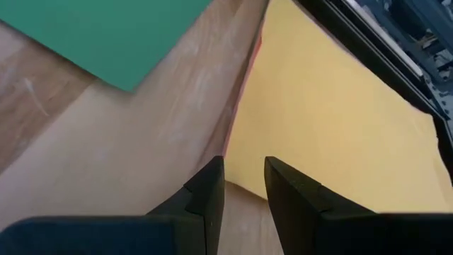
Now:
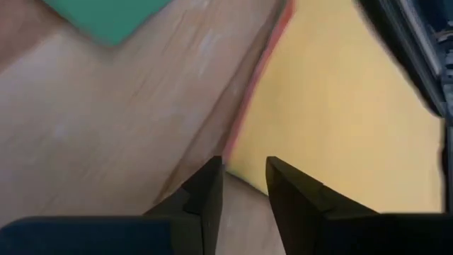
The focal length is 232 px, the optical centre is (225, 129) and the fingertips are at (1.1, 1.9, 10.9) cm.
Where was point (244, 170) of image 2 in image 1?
[242, 178]
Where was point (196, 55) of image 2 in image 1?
[194, 89]
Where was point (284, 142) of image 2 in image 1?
[275, 150]
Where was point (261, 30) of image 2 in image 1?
[244, 62]
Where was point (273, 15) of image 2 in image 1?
[249, 48]
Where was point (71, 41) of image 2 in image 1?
[101, 92]
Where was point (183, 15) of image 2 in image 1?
[179, 61]
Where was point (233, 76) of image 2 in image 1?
[226, 103]
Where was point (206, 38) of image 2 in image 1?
[200, 75]
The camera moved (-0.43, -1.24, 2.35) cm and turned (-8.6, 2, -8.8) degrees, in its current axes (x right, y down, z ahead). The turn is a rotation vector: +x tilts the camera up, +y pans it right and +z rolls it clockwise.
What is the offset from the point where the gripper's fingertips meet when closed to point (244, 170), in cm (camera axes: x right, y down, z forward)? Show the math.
Match in image 1: (242, 178)
Lens distortion: small
With the camera's turn undone = (242, 178) rotated by (8.6, -2, 8.8) degrees = (229, 144)
Shift in y = 144 - 170 = -26 px
Pixels from centre = 144 - 129 = 15 px
Depth = (focal length * move down - pixels from centre * move ahead) / shift = (232 * (-1.24) - 15 * 2.35) / (-26) = (-287.68 - 35.25) / (-26) = -322.93 / (-26) = 12.4 cm
Right of the camera = (x - centre x) * depth / focal length = (244 - 225) * 12.4 / 232 = 1.0 cm
Down from the camera = (y - centre y) * depth / focal length = (170 - 129) * 12.4 / 232 = 2.2 cm
Offset = (right, down, depth) - fingertips = (1.0, 2.2, 12.4) - (1.1, 1.9, 10.9) = (-0.1, 0.3, 1.5) cm
Between the fingers? maybe
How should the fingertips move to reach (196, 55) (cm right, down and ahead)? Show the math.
Match in image 1: (194, 89)
Lens distortion: small
With the camera's turn undone = (194, 89) rotated by (8.6, -2, 8.8) degrees = (194, 47)
Shift in y = 47 - 55 = -8 px, too small to triangulate
Depth by eye: about 12.3 cm
Right of the camera = (x - centre x) * depth / focal length = (196 - 225) * 12.3 / 232 = -1.5 cm
Down from the camera = (y - centre y) * depth / focal length = (55 - 129) * 12.3 / 232 = -3.9 cm
Offset = (right, down, depth) - fingertips = (-1.5, -3.9, 12.3) - (1.1, 1.9, 10.9) = (-2.6, -5.8, 1.4) cm
Between the fingers? no
